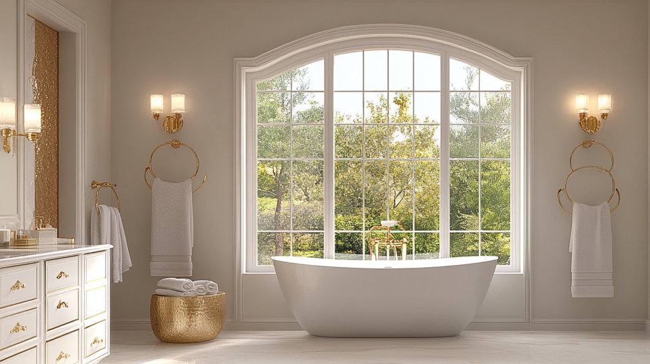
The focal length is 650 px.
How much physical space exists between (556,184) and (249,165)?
2.47 m

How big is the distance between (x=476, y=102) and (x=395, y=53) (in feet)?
2.54

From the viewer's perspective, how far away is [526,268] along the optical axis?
498cm

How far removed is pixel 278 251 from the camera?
5.34 m

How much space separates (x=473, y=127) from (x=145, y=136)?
264 cm

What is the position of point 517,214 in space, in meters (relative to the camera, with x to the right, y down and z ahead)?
(1.58, 0.26, 5.17)

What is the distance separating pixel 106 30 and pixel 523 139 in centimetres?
340

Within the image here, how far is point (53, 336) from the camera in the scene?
10.6 ft

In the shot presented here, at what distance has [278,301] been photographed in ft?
17.0

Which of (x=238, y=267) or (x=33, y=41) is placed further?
(x=238, y=267)

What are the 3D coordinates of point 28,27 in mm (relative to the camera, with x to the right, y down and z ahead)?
(-1852, -966, 4325)

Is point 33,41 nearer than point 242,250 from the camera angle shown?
Yes

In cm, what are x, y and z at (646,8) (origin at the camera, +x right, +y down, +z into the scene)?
(256, -138, 499)

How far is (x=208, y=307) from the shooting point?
4718 mm

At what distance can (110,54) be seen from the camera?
5.38 metres

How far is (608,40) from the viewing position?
501 cm

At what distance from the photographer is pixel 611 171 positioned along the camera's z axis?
4937 mm

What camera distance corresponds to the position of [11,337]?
285 centimetres

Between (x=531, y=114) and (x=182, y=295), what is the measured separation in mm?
2991

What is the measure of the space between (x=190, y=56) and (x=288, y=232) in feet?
5.27
